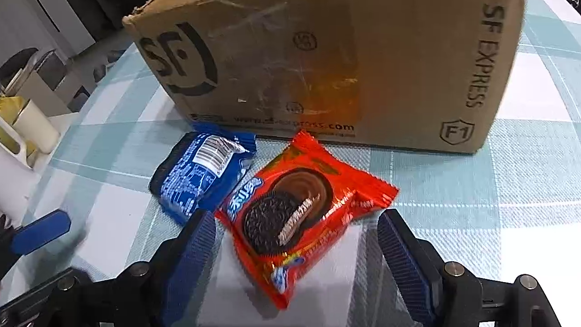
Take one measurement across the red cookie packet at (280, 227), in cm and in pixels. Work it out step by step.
Actual size ≈ 6.9 cm
Edge pixels: (242, 265), (347, 163)
Size in the image = √((347 − 242)² + (265 − 163)²) = 146 px
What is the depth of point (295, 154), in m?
0.140
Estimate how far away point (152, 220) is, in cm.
17.5
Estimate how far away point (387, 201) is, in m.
0.122
